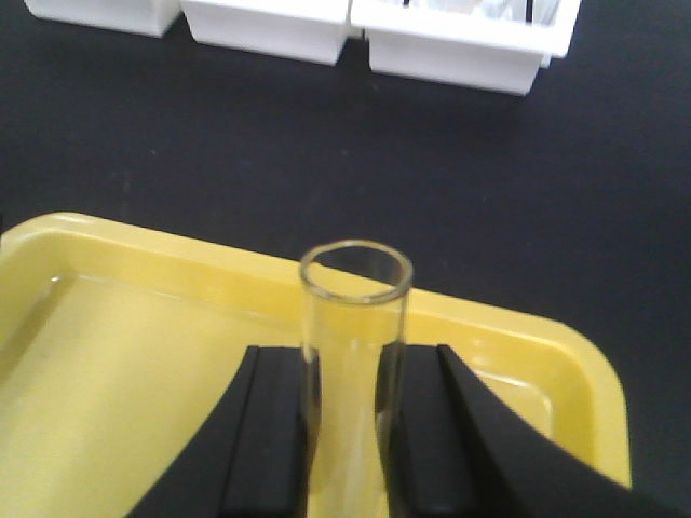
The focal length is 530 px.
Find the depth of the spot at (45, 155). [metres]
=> 0.397 m
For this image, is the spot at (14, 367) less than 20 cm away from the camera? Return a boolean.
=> False
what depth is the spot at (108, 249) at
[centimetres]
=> 30.4 cm
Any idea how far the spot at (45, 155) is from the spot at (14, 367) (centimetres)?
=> 17.3 cm
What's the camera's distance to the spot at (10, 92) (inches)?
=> 17.5 in
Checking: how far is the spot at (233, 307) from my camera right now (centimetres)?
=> 30.3 cm
